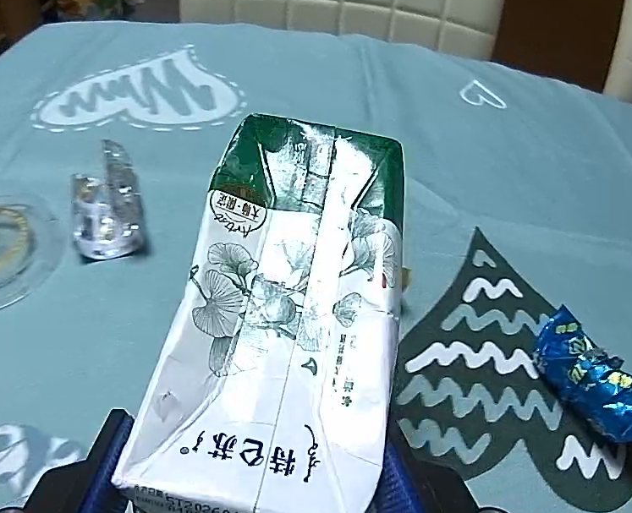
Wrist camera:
distance the surface at (162, 440) and the surface at (283, 84)
A rough figure will do. Answer: 369 millimetres
For this image, determine the depth of the surface at (306, 50). A rough figure will do. Answer: 473 millimetres
distance from camera to the surface at (513, 108)? A rough figure will do. Answer: 435 millimetres
Not the pixel distance, the real one: how far is the surface at (306, 50) from the surface at (0, 251)? A rough figure will do. Answer: 337 millimetres
Give the depth of the surface at (162, 440) relative to the camera. A rough figure will do. Answer: 93 millimetres
Work out which of the surface at (283, 84) and the surface at (537, 439) is closer to the camera. Answer: the surface at (537, 439)
